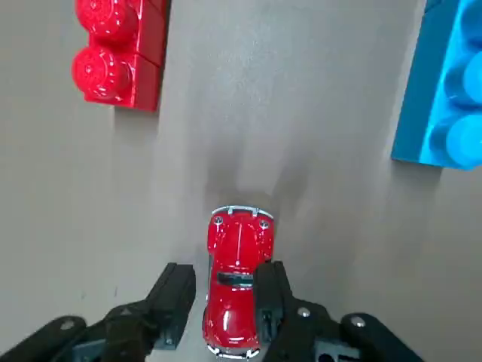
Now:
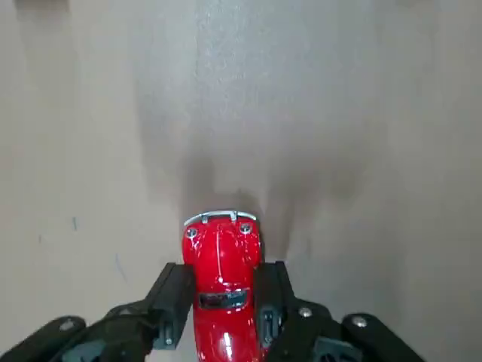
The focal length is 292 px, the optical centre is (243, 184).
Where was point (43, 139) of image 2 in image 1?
[109, 224]
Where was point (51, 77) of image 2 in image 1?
[129, 182]
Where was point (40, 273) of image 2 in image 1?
hidden
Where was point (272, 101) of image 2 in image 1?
[296, 242]
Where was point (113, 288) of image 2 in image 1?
hidden
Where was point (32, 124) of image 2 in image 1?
[103, 212]
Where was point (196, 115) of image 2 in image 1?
hidden
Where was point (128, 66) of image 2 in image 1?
[193, 190]
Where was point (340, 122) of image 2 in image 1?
[342, 268]
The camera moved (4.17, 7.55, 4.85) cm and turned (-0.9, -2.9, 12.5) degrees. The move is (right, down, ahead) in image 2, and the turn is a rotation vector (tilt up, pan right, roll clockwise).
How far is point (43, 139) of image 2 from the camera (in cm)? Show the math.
In image 1: (109, 224)
Lens distortion: small
Corrected for the turn = (109, 224) rotated by (0.9, 2.9, -12.5) degrees = (138, 244)
Shift in y = 244 − 139 = 105 px
Pixels from centre = 244 − 184 = 60 px
Depth = (focal length × move down − pixels from centre × move ahead) ÷ shift = (292 × 7.55 − 60 × 4.85) ÷ 105 = (2204.6 − 291) ÷ 105 = 1913.6 ÷ 105 = 18.2 cm
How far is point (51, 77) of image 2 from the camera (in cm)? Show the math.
In image 1: (129, 182)
Lens distortion: small
Corrected for the turn = (129, 182) rotated by (0.9, 2.9, -12.5) degrees = (147, 200)
Shift in y = 200 − 77 = 123 px
Pixels from centre = 200 − 184 = 16 px
Depth = (focal length × move down − pixels from centre × move ahead) ÷ shift = (292 × 7.55 − 16 × 4.85) ÷ 123 = (2204.6 − 77.6) ÷ 123 = 2127 ÷ 123 = 17.3 cm
